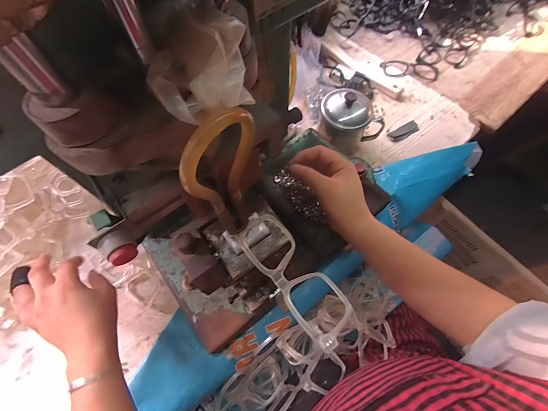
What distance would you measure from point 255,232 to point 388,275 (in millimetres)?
183

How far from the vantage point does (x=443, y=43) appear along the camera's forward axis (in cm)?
73.3

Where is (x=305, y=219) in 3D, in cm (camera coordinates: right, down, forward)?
(4.9, 2.2, 42.4)

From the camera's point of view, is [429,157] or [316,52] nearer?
[429,157]

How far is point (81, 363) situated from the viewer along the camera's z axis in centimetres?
30.0

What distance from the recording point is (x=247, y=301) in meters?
0.379

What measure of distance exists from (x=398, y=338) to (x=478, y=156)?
0.386 meters

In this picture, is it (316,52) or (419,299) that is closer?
(419,299)

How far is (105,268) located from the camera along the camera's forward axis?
0.463 meters

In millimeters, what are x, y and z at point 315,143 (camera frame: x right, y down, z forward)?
(73, -109, 479)

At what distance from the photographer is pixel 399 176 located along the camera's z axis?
0.499 metres

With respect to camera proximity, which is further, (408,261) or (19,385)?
(19,385)

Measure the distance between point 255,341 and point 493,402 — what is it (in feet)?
0.922

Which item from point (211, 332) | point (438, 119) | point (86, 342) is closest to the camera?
point (86, 342)

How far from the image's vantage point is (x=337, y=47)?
66.3 cm

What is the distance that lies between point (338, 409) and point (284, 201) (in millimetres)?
272

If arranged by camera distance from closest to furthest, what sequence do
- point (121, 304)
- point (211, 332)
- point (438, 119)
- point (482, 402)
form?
point (482, 402) < point (211, 332) < point (121, 304) < point (438, 119)

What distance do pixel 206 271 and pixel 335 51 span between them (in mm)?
622

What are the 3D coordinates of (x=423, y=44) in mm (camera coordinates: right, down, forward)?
(389, -419, 710)

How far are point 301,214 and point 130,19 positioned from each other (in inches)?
13.33

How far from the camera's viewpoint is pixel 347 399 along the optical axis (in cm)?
29.9

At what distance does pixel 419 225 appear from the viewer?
66.7 centimetres

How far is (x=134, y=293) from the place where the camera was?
1.451 feet
